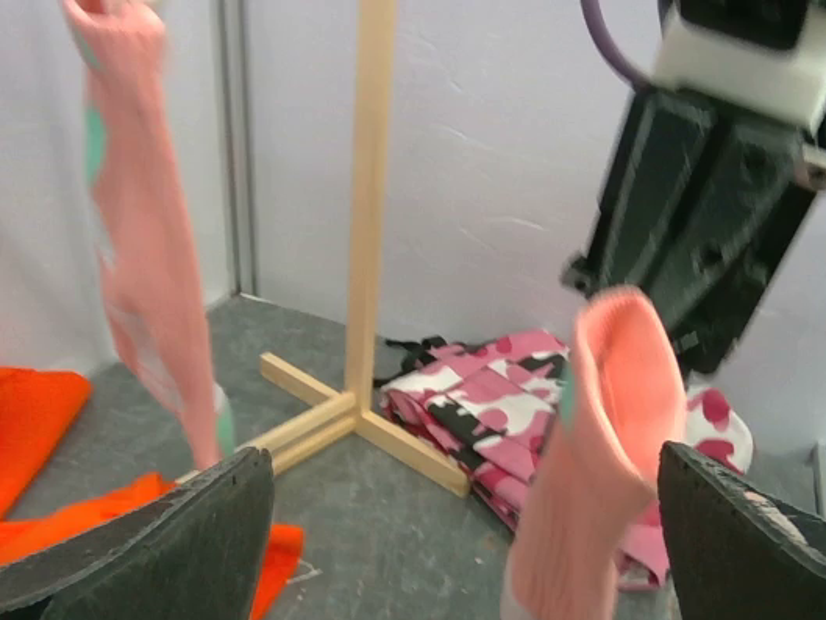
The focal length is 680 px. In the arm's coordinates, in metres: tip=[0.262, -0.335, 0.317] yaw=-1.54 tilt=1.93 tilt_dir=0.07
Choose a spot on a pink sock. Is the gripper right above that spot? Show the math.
Pink sock: pixel (625, 402)
Where the gripper would land: below the picture
Gap right in the picture ≈ 0.046 m
Gap up in the picture ≈ 0.044 m
Picture right, in the arm's axes = (cos(yaw), sin(yaw)) = (cos(-1.54), sin(-1.54)) = (0.031, -1.000)
Picture up, in the arm's axes = (-sin(yaw), cos(yaw)) = (1.000, 0.031)
Move = gap right × picture right + gap up × picture up = 0.046 × (0.031, -1.000) + 0.044 × (1.000, 0.031) = (0.045, -0.045) m
New position = tip + move = (0.262, -0.335) + (0.045, -0.045) = (0.307, -0.380) m
Distance to move = √(0.045² + (-0.045)²) = 0.064 m
Lined up (within 0.02 m)? 0.064 ≥ 0.02, so no
